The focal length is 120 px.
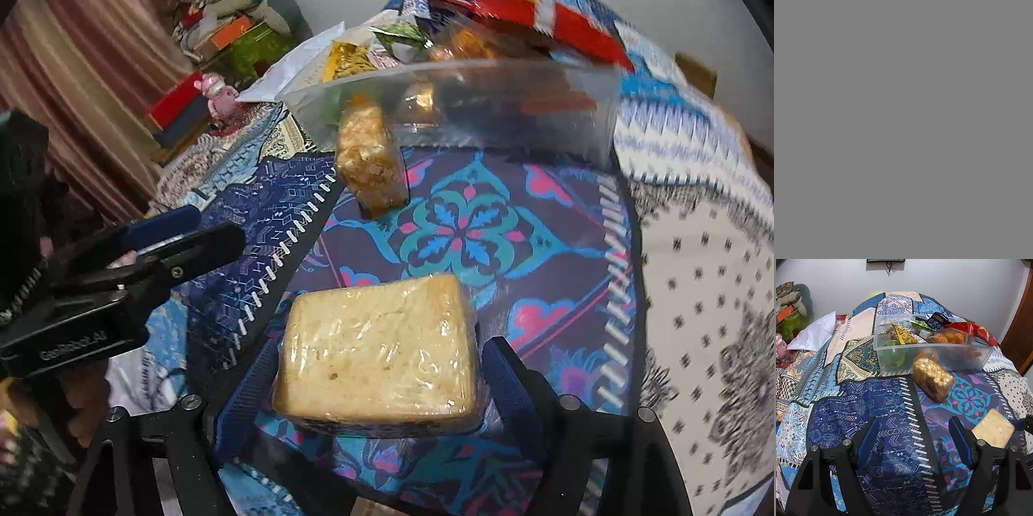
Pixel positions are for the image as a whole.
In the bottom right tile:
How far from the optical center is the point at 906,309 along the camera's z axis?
49.4 cm

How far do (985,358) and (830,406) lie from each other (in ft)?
1.161

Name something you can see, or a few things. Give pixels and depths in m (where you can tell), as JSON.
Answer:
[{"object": "clear plastic bin", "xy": [954, 359]}, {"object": "pink toy", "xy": [779, 346]}, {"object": "white pillow", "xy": [813, 334]}, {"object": "quilt-covered bed", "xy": [855, 401], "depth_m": 0.205}, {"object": "wrapped pale cracker block", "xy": [992, 431], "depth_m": 0.125}]

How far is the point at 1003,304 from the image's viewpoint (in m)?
1.071

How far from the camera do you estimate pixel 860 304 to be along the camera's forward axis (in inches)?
22.89

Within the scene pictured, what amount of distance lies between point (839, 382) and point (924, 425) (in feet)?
0.637

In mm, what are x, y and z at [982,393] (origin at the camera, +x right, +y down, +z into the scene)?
(162, 13, 215)

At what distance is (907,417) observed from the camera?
18.0 cm

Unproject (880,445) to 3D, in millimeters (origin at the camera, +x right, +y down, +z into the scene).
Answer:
(-35, 81, 154)

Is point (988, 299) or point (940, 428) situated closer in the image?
point (940, 428)

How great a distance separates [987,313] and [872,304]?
1.766m

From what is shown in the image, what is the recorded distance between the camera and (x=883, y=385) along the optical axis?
0.734 ft

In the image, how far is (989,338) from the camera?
0.607 feet

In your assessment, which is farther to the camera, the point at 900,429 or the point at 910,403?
the point at 910,403

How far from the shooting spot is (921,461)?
13.5 centimetres

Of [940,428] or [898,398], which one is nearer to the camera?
[940,428]

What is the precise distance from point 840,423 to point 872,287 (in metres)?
1.470

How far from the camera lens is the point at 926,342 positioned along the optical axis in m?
0.241
